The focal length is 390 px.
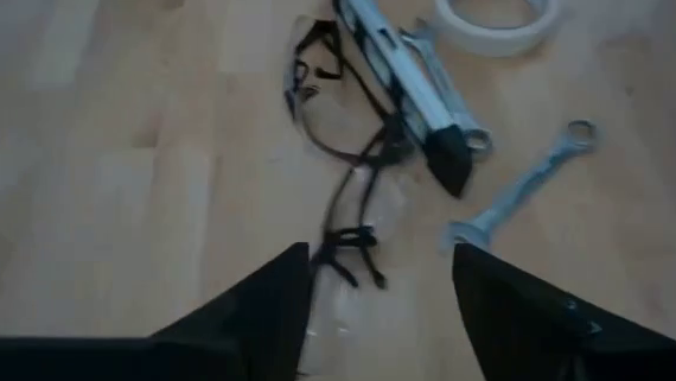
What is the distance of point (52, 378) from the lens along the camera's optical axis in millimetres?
36

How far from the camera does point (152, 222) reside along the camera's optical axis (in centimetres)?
25.8

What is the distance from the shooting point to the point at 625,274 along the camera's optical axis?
0.723ft

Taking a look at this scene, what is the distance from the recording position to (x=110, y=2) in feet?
1.214

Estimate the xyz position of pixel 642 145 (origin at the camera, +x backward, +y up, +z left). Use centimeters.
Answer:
(-25.8, 3.1, -20.8)

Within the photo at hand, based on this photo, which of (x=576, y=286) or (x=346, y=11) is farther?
(x=346, y=11)

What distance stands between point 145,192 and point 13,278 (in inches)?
3.69

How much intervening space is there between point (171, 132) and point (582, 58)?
1.060ft

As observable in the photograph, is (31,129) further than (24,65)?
No

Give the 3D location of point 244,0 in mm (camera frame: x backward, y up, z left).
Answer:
(-358, 176, 86)

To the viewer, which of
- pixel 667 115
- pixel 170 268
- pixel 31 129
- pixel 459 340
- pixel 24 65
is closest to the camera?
pixel 459 340

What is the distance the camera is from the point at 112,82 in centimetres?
32.1

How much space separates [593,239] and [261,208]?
20.9 cm

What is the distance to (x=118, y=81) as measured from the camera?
0.321 metres

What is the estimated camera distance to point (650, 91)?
27.8 cm

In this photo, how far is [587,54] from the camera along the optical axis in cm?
29.9

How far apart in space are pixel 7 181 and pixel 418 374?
0.312 meters

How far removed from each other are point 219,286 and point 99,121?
0.571 feet

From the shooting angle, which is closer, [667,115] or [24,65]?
[667,115]

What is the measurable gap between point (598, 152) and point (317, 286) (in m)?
0.209

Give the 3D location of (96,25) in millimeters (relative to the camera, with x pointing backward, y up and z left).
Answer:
(-356, 152, 222)

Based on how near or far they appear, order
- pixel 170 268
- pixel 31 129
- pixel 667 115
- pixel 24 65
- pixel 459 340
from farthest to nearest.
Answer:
pixel 24 65, pixel 31 129, pixel 667 115, pixel 170 268, pixel 459 340

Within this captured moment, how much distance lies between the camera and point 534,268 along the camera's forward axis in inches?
8.88
